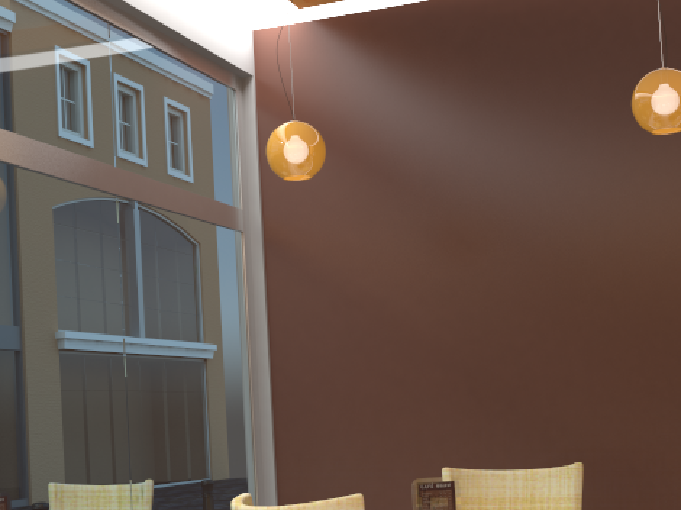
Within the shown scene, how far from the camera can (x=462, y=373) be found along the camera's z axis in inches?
300

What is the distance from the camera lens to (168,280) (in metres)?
7.07

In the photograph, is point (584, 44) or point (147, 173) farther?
point (584, 44)

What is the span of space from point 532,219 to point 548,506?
1918mm

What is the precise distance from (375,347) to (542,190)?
4.50ft

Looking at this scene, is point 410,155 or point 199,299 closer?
point 199,299

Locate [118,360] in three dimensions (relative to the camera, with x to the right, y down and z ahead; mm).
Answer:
(-1120, 530, 6456)

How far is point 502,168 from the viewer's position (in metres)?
7.66

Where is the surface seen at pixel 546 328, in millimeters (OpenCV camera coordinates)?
(1200, 426, 7451)

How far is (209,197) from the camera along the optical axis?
25.2ft

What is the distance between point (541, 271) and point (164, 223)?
2191 millimetres

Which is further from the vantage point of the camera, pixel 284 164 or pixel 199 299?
pixel 199 299

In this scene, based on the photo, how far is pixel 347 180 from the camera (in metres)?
8.01

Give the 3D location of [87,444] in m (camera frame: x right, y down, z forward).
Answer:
(-1.21, 0.90, 6.10)

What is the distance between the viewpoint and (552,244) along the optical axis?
7.49m

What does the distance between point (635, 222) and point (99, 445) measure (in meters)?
3.25

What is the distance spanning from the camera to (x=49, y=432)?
5.80 metres

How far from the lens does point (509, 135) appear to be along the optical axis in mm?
7662

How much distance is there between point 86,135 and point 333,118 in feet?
6.83

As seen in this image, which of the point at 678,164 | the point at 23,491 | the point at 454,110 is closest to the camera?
the point at 23,491

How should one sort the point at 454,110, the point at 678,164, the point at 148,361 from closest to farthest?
the point at 148,361 → the point at 678,164 → the point at 454,110

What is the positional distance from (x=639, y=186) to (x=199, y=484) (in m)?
3.00

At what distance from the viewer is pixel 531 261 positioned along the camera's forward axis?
7531 millimetres
